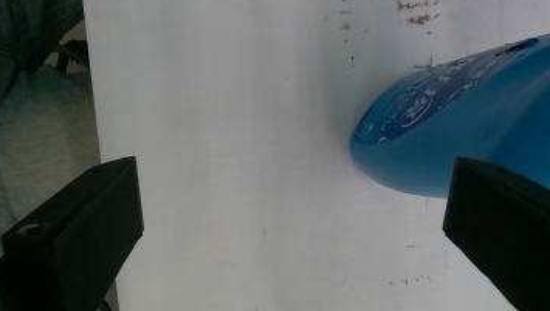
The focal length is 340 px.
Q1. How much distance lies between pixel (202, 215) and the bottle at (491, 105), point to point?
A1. Estimated: 19.1 centimetres.

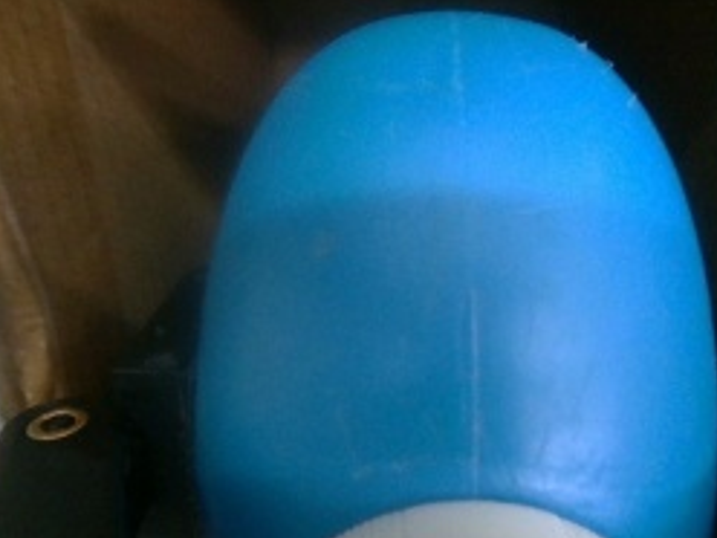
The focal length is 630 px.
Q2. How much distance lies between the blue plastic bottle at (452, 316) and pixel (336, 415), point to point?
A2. Estimated: 1.5 centimetres.

